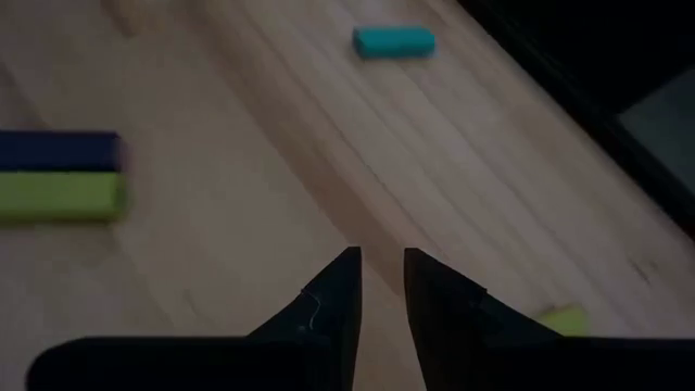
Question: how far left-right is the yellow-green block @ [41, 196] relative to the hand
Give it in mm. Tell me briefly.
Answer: It comes to 175 mm left.

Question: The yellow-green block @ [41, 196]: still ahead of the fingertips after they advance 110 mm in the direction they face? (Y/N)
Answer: N

